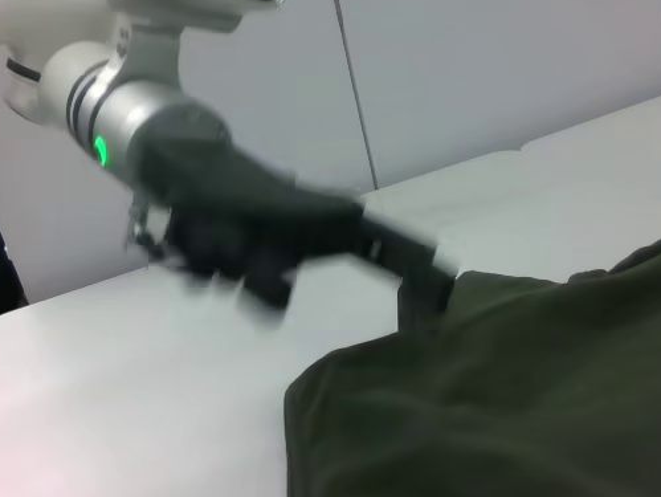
Operator: Using depth, how far is the spot at pixel [455, 115] from the spot at pixel [636, 47]?
a) 14.1 cm b) 23.8 cm c) 40.3 cm
Robot: b
Operator: what is distance of the spot at pixel [526, 233] to the camera
a) 69.0 cm b) 34.7 cm c) 17.4 cm
Robot: a
Operator: How far away does the spot at pixel [455, 115] sit from the point where this was shot?
a) 50.8 cm b) 165.7 cm c) 91.7 cm
Robot: c
Operator: Tell me the distance between the camera and the spot at pixel [94, 461].
a) 109.9 cm b) 51.5 cm
Robot: b
Operator: what depth is the spot at pixel [636, 47] at
a) 135.2 cm b) 96.0 cm
Robot: b
Operator: does the camera sit more than 70 cm from the spot at pixel [388, 467]
a) Yes b) No
Robot: b
Operator: Determine the distance from the spot at pixel [526, 233] to the spot at pixel [525, 121].
a) 29.8 cm b) 51.0 cm
Robot: a
